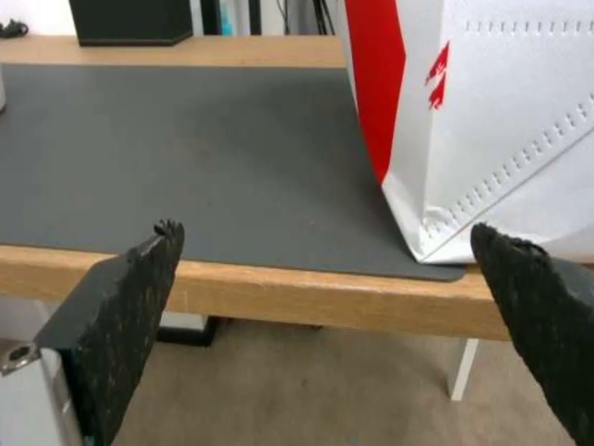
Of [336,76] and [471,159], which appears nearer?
[471,159]

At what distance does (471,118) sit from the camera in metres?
0.188

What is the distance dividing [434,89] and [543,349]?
0.124 meters

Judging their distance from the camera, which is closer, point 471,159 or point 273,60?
point 471,159

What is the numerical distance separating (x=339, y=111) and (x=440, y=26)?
260 mm

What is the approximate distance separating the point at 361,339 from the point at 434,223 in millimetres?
1078

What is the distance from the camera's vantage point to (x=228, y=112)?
434mm

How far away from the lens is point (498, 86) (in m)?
0.181

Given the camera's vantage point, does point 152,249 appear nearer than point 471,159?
Yes

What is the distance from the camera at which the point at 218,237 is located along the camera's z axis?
257mm

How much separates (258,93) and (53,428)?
44.8 centimetres

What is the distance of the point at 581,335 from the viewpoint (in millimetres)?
81

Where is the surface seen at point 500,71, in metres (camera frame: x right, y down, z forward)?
(0.104, -0.058, 0.178)

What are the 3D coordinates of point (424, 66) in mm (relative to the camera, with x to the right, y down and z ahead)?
(67, -61, 185)

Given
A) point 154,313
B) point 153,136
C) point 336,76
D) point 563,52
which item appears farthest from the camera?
point 336,76

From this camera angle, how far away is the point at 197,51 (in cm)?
68.4

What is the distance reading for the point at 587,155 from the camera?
0.612 feet

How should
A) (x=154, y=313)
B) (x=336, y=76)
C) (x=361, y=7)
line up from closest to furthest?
(x=154, y=313)
(x=361, y=7)
(x=336, y=76)

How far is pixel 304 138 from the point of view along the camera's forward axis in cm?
37.4

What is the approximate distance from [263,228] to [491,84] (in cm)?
16.1

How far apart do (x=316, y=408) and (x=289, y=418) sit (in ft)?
0.282

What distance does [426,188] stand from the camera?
0.672 feet

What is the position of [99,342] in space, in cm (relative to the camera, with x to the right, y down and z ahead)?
(-4.6, 2.1, 8.1)
